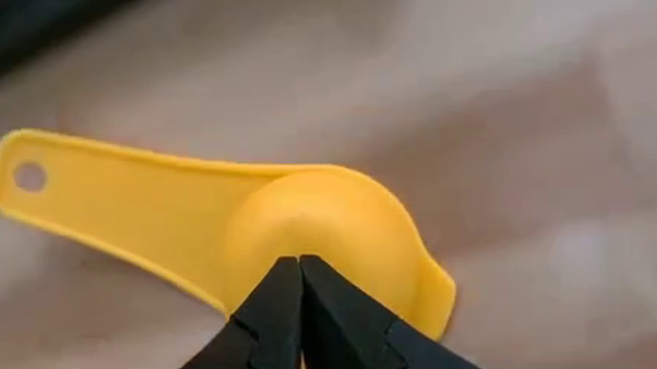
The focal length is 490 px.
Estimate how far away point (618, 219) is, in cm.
9.9
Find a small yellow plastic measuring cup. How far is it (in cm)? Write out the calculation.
Location: (197, 218)
Edge pixels: (214, 308), (231, 163)
Span in the image = √((231 - 214)² + (308 - 163)²) = 146 px
Physical span ≈ 3.7 cm
Depth = focal length · physical span / span in the image = 490 · 3.7 / 146 = 12.4 cm
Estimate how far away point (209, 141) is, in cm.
12.5
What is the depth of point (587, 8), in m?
0.098
